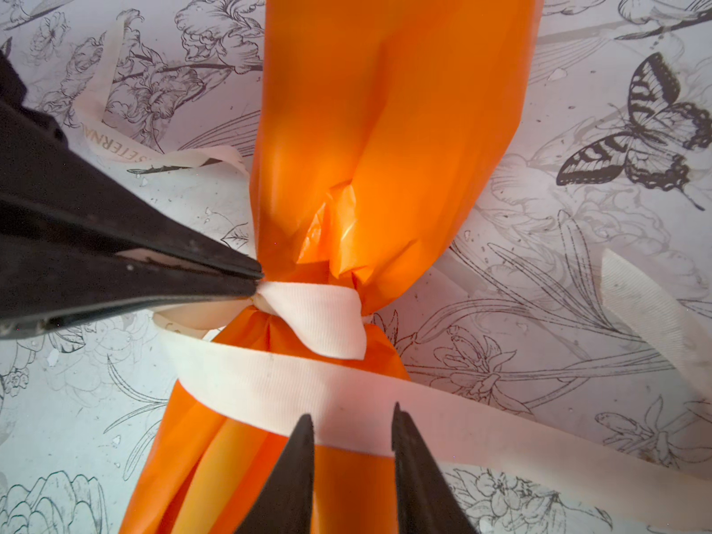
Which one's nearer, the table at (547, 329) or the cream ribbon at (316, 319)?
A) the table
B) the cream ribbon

B

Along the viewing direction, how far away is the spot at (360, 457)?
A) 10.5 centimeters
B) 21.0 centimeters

A

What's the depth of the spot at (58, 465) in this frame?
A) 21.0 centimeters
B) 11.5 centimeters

A

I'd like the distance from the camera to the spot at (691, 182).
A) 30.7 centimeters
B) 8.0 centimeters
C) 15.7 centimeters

C

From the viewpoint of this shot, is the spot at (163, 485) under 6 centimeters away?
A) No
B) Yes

A

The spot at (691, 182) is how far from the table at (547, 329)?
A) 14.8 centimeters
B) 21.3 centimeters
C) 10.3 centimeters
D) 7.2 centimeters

C

